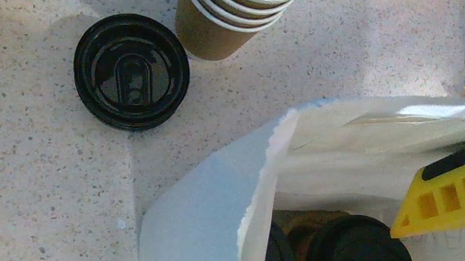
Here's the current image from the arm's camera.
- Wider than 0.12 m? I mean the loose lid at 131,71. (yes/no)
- no
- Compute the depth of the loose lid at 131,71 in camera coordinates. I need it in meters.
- 0.301 m
